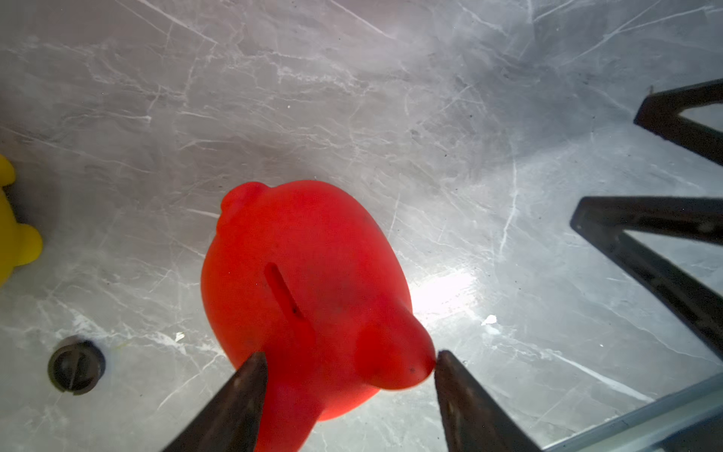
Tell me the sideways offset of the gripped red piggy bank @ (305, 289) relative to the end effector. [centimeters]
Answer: 1.9 left
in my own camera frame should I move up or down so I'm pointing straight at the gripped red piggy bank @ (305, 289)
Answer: up
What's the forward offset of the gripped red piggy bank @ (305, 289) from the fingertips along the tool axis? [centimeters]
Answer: 1.4
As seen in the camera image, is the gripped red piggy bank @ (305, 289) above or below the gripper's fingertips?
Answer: above
